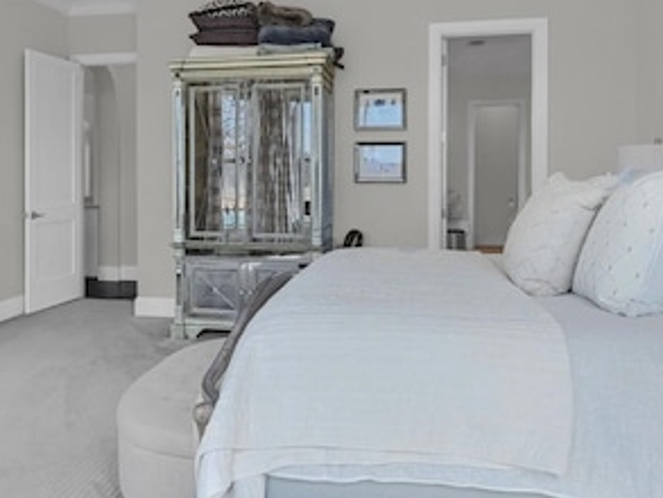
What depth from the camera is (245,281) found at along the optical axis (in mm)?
4227

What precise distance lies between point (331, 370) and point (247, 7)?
10.9 feet

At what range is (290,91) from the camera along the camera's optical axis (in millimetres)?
4104

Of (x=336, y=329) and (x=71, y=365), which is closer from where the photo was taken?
(x=336, y=329)

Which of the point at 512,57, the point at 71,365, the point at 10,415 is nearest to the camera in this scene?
the point at 10,415

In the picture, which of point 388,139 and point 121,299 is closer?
point 388,139

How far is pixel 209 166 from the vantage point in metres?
4.23

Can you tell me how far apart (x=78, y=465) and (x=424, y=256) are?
1652mm

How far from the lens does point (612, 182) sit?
8.25ft

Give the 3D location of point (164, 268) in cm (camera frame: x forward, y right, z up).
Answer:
(491, -135, -14)

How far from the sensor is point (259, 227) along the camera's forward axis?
4232mm

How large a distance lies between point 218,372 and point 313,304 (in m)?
0.30

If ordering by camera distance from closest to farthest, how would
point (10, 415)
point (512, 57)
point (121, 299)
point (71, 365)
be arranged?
point (10, 415)
point (71, 365)
point (121, 299)
point (512, 57)

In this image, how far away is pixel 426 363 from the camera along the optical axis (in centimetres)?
150

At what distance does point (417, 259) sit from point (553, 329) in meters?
1.16

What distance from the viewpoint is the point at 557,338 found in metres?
1.53

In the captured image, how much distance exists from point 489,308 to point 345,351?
43 centimetres

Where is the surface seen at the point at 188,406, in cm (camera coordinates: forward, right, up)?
(209, -48, -51)

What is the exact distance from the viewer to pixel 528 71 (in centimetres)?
845

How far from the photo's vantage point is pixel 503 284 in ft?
7.06

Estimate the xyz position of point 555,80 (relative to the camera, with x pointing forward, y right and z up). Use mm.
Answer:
(4436, 1546, 1196)

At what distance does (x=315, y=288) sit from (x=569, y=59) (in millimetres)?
3352

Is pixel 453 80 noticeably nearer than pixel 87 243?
No
